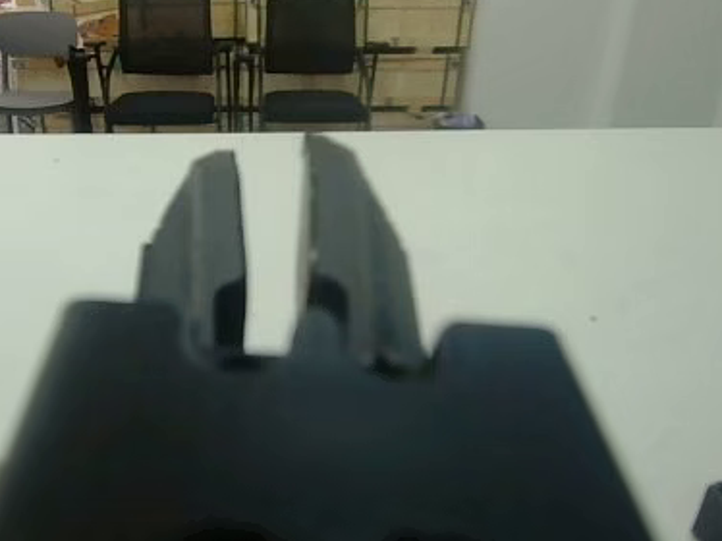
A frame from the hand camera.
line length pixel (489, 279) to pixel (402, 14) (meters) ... 2.8
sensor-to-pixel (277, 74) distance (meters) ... 2.7
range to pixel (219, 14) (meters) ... 2.7
